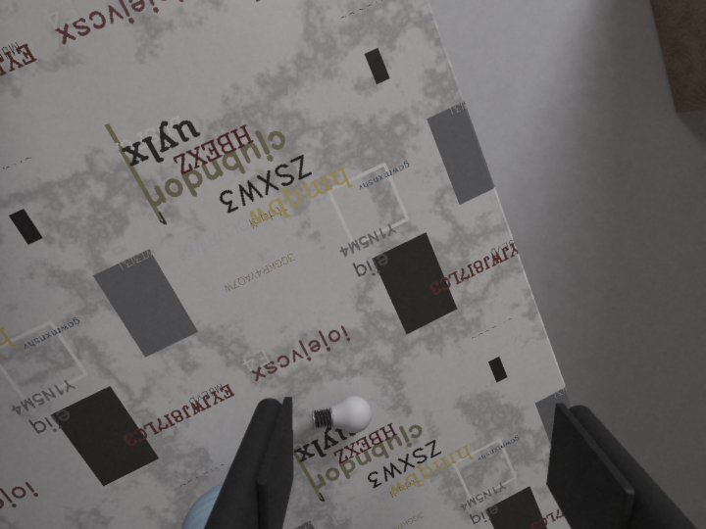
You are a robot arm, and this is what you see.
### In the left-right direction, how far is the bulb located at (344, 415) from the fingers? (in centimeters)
About 2.5 cm to the left, I think.

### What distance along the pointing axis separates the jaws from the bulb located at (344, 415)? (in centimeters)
Something like 14.9 cm.

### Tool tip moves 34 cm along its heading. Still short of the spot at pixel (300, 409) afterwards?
no

